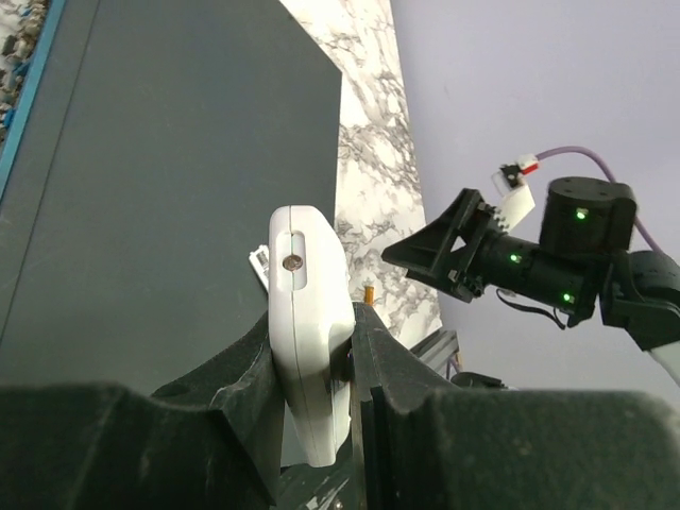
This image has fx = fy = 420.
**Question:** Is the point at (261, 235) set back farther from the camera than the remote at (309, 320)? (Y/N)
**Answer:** Y.

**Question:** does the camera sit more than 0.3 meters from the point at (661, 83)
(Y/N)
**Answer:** Y.

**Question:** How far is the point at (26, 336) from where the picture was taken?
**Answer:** 20.2 centimeters.

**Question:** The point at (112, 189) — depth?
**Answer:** 25.0 centimeters.

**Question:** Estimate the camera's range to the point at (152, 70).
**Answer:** 28.5 centimeters.

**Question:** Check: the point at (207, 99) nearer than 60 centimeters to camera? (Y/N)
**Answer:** Y.

